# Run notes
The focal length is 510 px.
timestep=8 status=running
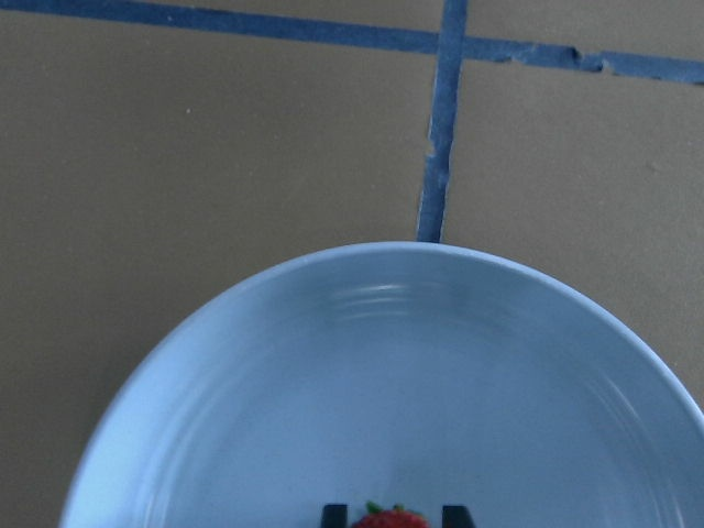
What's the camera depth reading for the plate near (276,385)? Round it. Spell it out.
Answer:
eighteen centimetres
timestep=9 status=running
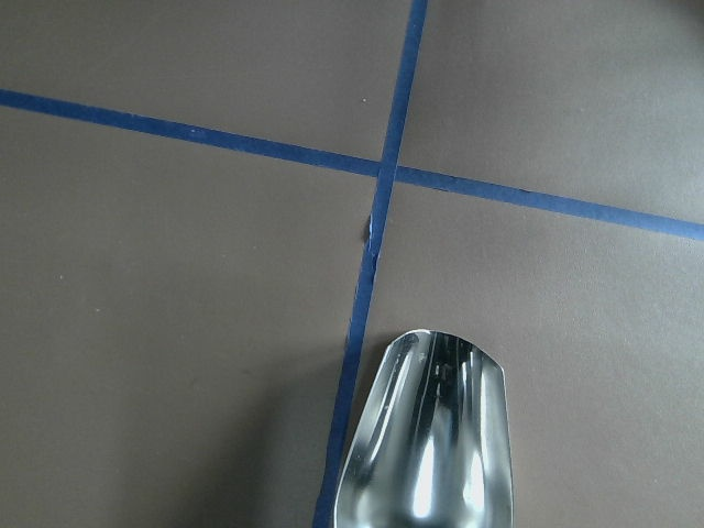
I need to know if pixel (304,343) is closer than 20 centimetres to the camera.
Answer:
no
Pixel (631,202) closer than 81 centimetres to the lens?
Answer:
yes
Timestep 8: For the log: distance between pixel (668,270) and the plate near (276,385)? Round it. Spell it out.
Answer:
fourteen centimetres
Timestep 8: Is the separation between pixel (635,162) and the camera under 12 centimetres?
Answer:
no
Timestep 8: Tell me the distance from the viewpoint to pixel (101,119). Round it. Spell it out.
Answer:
twenty centimetres
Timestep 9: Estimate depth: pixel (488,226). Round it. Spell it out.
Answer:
thirty-two centimetres
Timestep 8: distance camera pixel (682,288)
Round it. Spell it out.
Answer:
eighteen centimetres
